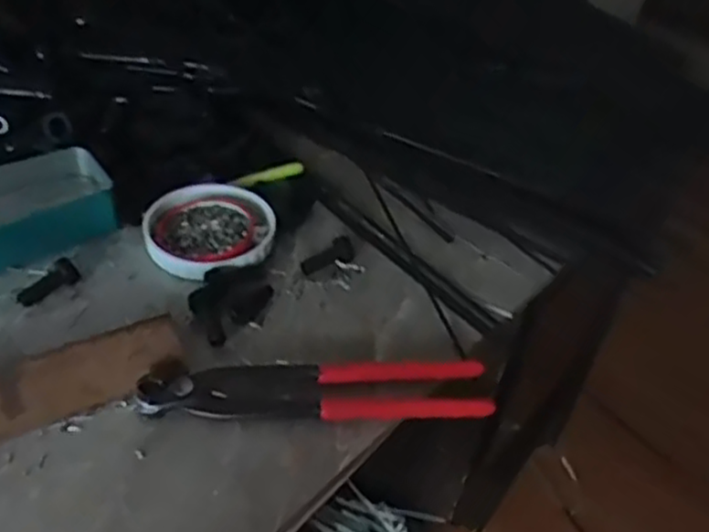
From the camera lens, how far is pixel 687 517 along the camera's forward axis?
1.33 m

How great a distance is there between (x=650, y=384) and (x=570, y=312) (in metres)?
0.31

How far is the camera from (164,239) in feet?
1.67

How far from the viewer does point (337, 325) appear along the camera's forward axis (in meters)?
0.47

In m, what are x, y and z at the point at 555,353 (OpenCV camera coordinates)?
(0.355, 0.154, 1.295)

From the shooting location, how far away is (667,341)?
49.40 inches

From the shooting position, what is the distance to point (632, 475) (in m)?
1.34

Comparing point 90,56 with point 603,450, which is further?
point 603,450

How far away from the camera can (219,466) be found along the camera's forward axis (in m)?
0.39

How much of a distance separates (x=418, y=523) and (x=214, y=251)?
80.1 cm

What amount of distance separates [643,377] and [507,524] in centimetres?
36.7

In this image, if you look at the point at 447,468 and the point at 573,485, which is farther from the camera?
the point at 573,485

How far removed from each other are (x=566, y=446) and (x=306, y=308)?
105.1cm

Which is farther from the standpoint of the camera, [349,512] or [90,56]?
[349,512]

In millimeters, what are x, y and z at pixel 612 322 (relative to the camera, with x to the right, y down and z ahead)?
(420, 91, 1191)

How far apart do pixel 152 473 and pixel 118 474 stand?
0.02 metres

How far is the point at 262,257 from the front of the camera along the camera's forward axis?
509mm

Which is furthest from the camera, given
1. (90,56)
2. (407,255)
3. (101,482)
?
(90,56)

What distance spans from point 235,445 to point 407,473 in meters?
0.77

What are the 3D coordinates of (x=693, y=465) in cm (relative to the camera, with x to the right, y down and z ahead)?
(62.3, 36.7, 134.5)

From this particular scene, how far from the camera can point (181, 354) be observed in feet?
1.41

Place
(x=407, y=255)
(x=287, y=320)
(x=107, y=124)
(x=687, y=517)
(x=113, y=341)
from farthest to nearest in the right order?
(x=687, y=517), (x=107, y=124), (x=407, y=255), (x=287, y=320), (x=113, y=341)

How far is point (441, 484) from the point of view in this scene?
1.12m
